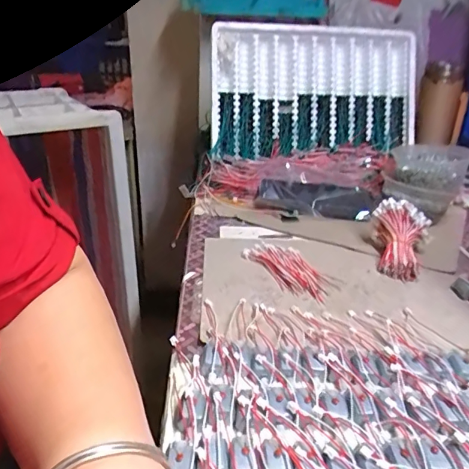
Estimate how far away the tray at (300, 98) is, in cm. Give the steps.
Endpoints: (212, 89), (415, 89)
Real span ~ 34.1 cm
Span in pixels = 415 - 212 = 203 px
Focal length ~ 460 px
Depth = focal length * real span / span in pixels = 460 * 34.1 / 203 = 77.3 cm
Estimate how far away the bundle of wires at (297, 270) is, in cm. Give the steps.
Endpoints: (251, 247), (323, 303)
Real span ~ 10.2 cm
Span in pixels = sqrt((323 - 251)**2 + (303 - 247)**2) = 91 px
Depth = focal length * real span / span in pixels = 460 * 10.2 / 91 = 51.6 cm
